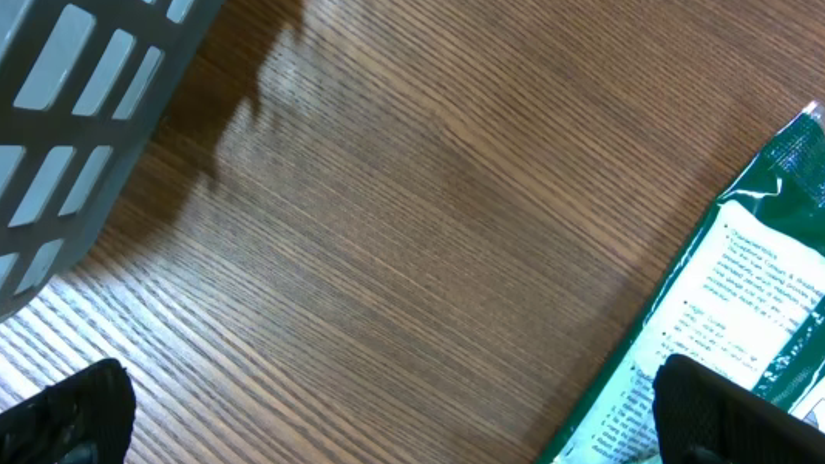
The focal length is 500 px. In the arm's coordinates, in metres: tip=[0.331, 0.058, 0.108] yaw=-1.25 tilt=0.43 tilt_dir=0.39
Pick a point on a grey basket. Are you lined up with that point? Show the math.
Grey basket: pixel (56, 17)
Spot straight below the gripper: (403, 281)
Offset right in the image ≈ -0.086 m
Offset up in the image ≈ 0.080 m
Image right, in the arm's axes = (cos(yaw), sin(yaw)) = (cos(-1.25), sin(-1.25)) = (0.315, -0.949)
Image up, in the arm's axes = (-sin(yaw), cos(yaw)) = (0.949, 0.315)
Move = offset right × image right + offset up × image up = -0.086 × (0.315, -0.949) + 0.080 × (0.949, 0.315) = (0.049, 0.107) m
Target = tip + move = (0.331, 0.058) + (0.049, 0.107) = (0.380, 0.165) m
Distance to move = √(0.049² + 0.107²) = 0.118 m
Lined up (within 0.02 m)? 0.118 ≥ 0.02, so no
